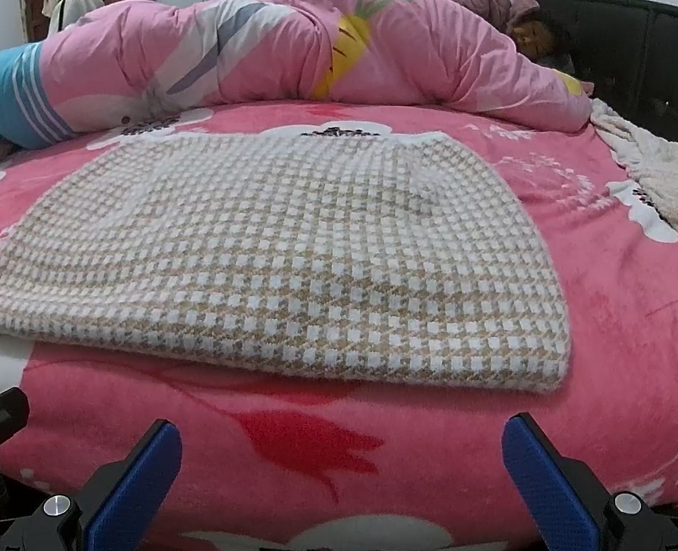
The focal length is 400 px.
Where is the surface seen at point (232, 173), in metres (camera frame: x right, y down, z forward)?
(-0.083, -0.081, 0.301)

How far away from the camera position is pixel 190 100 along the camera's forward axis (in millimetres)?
688

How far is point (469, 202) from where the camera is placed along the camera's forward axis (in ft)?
1.018

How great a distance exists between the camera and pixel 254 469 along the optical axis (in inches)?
7.81

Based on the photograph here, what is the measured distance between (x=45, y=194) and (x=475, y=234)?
380 millimetres

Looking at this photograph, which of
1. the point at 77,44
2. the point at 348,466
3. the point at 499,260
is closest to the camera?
the point at 348,466

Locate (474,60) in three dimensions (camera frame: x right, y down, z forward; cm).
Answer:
(24.7, -40.3, 63.3)

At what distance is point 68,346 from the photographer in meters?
0.223

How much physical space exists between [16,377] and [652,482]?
18.05 inches

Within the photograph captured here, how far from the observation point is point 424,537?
0.655 ft

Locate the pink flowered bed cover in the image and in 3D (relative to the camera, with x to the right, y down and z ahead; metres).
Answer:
(635,337), at (0.220, 0.040, 0.234)

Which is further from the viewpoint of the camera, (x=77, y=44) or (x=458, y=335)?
(x=77, y=44)

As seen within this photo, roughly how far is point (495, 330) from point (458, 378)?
3.8 cm

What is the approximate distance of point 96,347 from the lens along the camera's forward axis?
22.3cm

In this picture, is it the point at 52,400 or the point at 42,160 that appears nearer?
the point at 52,400

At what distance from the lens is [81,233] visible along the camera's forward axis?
277 millimetres

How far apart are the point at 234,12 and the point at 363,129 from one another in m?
0.362

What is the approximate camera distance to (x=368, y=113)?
0.642 meters

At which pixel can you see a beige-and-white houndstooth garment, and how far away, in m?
(279, 259), 0.230 m
